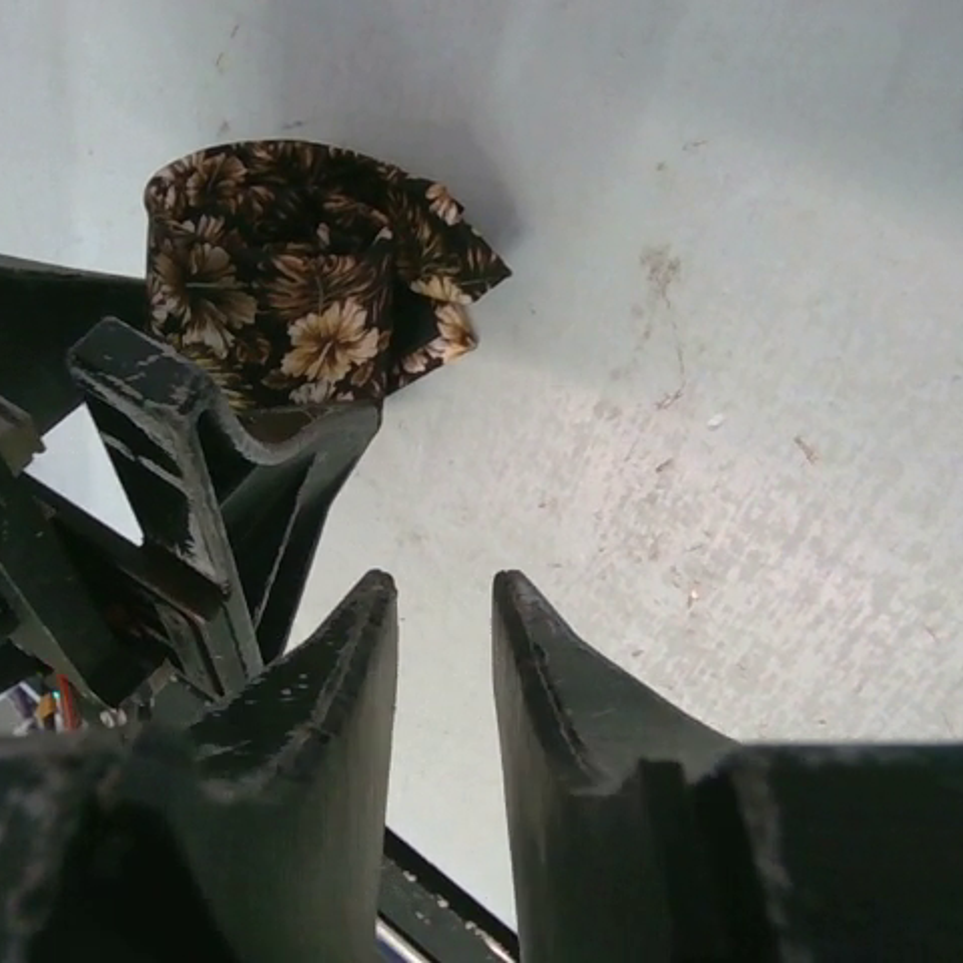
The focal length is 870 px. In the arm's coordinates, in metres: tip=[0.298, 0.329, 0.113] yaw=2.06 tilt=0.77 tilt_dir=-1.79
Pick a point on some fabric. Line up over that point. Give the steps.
Fabric: at (322, 265)
Where the gripper would land: (677, 419)
Error right in the picture: about -0.078 m
Error up in the picture: about 0.039 m
Picture right, in the arm's axes = (cos(yaw), sin(yaw)) = (cos(2.06), sin(2.06)) = (-0.470, 0.883)
Picture up, in the arm's axes = (-sin(yaw), cos(yaw)) = (-0.883, -0.470)
Move = error right * picture right + error up * picture up = -0.078 * (-0.470, 0.883) + 0.039 * (-0.883, -0.470) = (0.002, -0.087) m
New position = tip + move = (0.298, 0.329) + (0.002, -0.087) = (0.300, 0.242) m
Distance to move = sqrt(0.002^2 + (-0.087)^2) = 0.087 m
Lined up before moving (within 0.02 m)? 0.087 >= 0.02, so no
